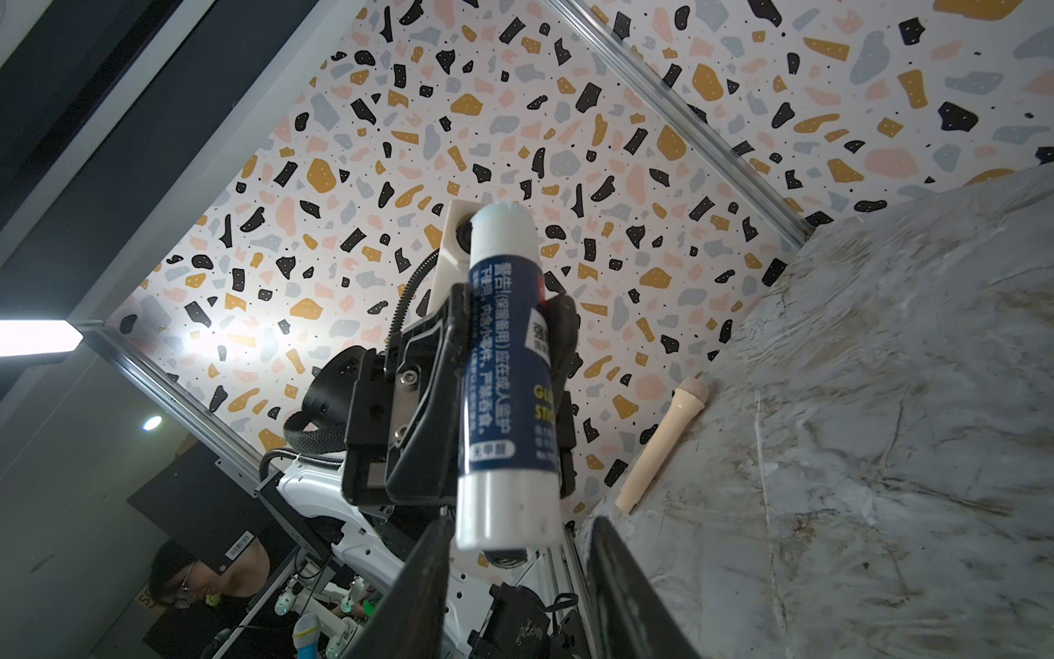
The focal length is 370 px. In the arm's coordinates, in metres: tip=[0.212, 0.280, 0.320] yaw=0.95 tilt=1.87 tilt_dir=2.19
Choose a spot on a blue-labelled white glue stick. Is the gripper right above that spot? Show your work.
Blue-labelled white glue stick: pixel (509, 399)
Spot straight below the gripper: (514, 537)
Gap right in the image: about 0.024 m
Gap up in the image: about -0.001 m
Image right, in the arm's axes = (cos(yaw), sin(yaw)) = (cos(0.95), sin(0.95)) = (0.582, 0.813)
Image up, in the arm's axes = (-sin(yaw), cos(yaw)) = (-0.813, 0.582)
Move = gap right * image right + gap up * image up = 0.024 * (0.582, 0.813) + (-0.001) * (-0.813, 0.582) = (0.015, 0.019) m
Target = tip + move = (0.212, 0.280) + (0.015, 0.019) = (0.227, 0.299) m
Distance to move = sqrt(0.015^2 + 0.019^2) = 0.024 m
Lined up (within 0.02 m)? 0.024 >= 0.02, so no
